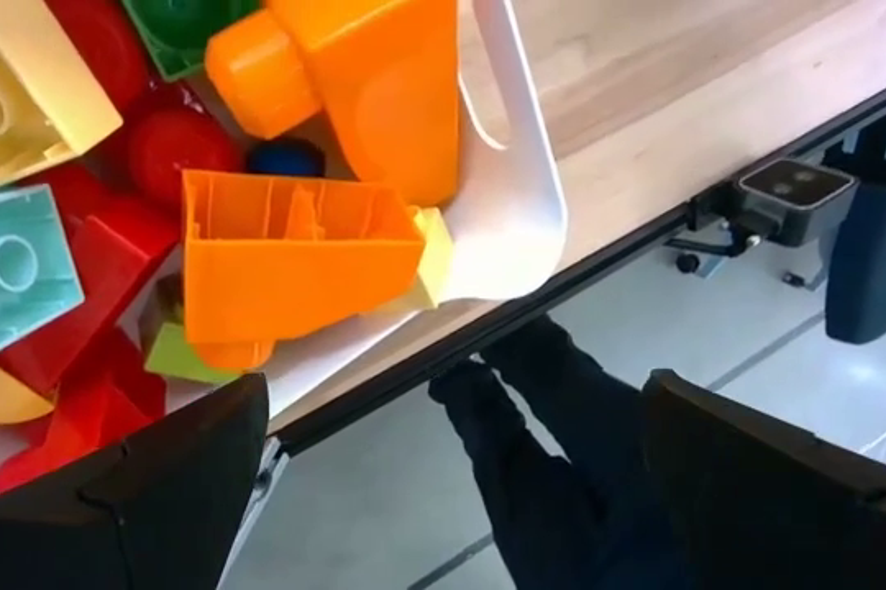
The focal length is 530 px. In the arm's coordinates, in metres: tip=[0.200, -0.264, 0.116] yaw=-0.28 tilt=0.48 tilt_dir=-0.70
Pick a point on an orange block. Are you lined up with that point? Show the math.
Orange block: at (304, 245)
Where the gripper would land: (359, 284)
Offset right in the image ~ -0.014 m
Offset up in the image ~ 0.016 m
Image right, in the arm's axes = (cos(yaw), sin(yaw)) = (cos(-0.28), sin(-0.28)) = (0.961, -0.276)
Image up, in the arm's axes = (-sin(yaw), cos(yaw)) = (0.276, 0.961)
Move = offset right * image right + offset up * image up = -0.014 * (0.961, -0.276) + 0.016 * (0.276, 0.961) = (-0.009, 0.019) m
Target = tip + move = (0.200, -0.264) + (-0.009, 0.019) = (0.191, -0.245) m
Distance to move = sqrt((-0.009)**2 + 0.019**2) = 0.021 m
Lined up (within 0.02 m)? 0.021 >= 0.02, so no
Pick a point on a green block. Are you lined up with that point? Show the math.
Green block: at (176, 43)
Where the gripper would land: (359, 284)
Offset right in the image ~ -0.032 m
Offset up in the image ~ 0.061 m
Image right, in the arm's axes = (cos(yaw), sin(yaw)) = (cos(-0.28), sin(-0.28)) = (0.961, -0.276)
Image up, in the arm's axes = (-sin(yaw), cos(yaw)) = (0.276, 0.961)
Move = offset right * image right + offset up * image up = -0.032 * (0.961, -0.276) + 0.061 * (0.276, 0.961) = (-0.014, 0.067) m
Target = tip + move = (0.200, -0.264) + (-0.014, 0.067) = (0.186, -0.197) m
Distance to move = sqrt((-0.014)**2 + 0.067**2) = 0.068 m
Lined up (within 0.02 m)? 0.068 >= 0.02, so no
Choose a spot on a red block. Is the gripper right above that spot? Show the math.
Red block: at (125, 240)
Where the gripper would land: (359, 284)
Offset right in the image ~ -0.055 m
Offset up in the image ~ 0.015 m
Image right, in the arm's axes = (cos(yaw), sin(yaw)) = (cos(-0.28), sin(-0.28)) = (0.961, -0.276)
Image up, in the arm's axes = (-sin(yaw), cos(yaw)) = (0.276, 0.961)
Move = offset right * image right + offset up * image up = -0.055 * (0.961, -0.276) + 0.015 * (0.276, 0.961) = (-0.049, 0.030) m
Target = tip + move = (0.200, -0.264) + (-0.049, 0.030) = (0.151, -0.234) m
Distance to move = sqrt((-0.049)**2 + 0.030**2) = 0.057 m
Lined up (within 0.02 m)? 0.057 >= 0.02, so no
